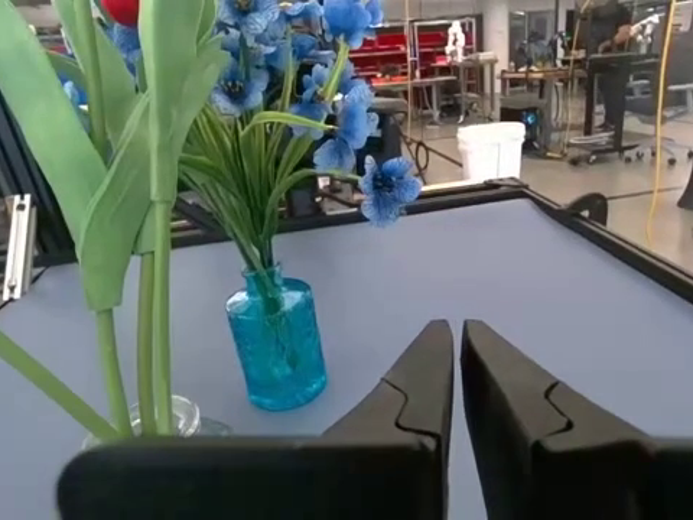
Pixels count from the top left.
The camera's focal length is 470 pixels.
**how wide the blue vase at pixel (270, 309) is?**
Looks like 6.0 cm.

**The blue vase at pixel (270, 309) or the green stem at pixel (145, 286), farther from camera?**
The blue vase, it's more distant.

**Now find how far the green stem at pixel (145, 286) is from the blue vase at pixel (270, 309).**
17.1 cm

